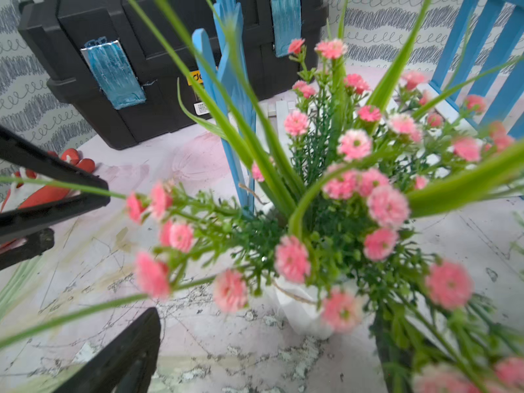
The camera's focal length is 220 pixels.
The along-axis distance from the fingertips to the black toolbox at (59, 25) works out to 23.2 cm.
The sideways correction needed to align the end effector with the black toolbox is 23.2 cm to the left.
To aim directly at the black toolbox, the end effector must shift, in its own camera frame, up.
